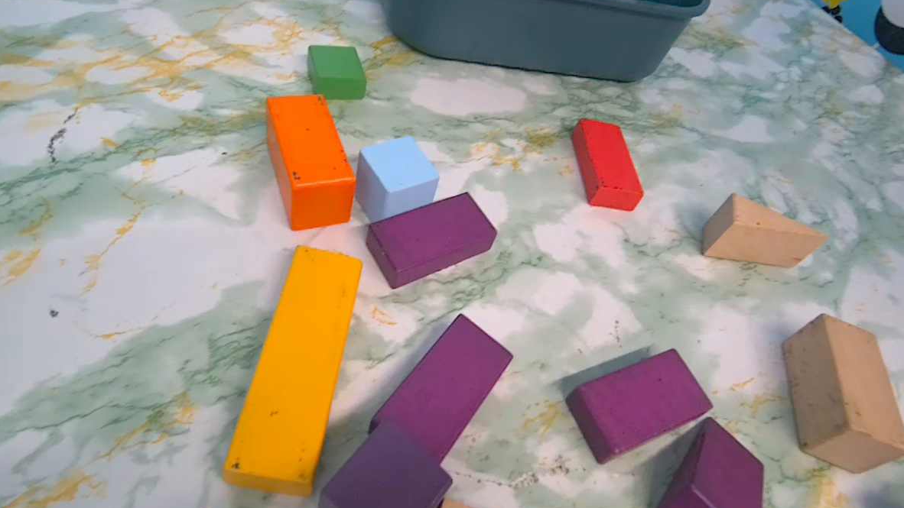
If a loop walks image rows from top to bottom, which of the purple cube near (646, 399) or the orange block near (310, 160) does it hit last?
Options: the purple cube | the orange block
Answer:
the purple cube
If I tell someone standing where the camera is to look right of the purple cube near (646, 399) to find the light blue cube near (396, 173), is that correct advice?
Options: yes | no
Answer:
no
When the light blue cube near (396, 173) is pulled away from the purple cube near (646, 399), which side of the light blue cube near (396, 173) goes first, left or right?
Options: left | right
Answer:
left
Compared with the spot now at the image centre, does the orange block near (310, 160) slip out of the picture earlier or later when the camera turns right?
Options: later | earlier
Answer:
earlier
Which side of the image centre has room free of the orange block near (310, 160), left or right?
Options: left | right
Answer:
right
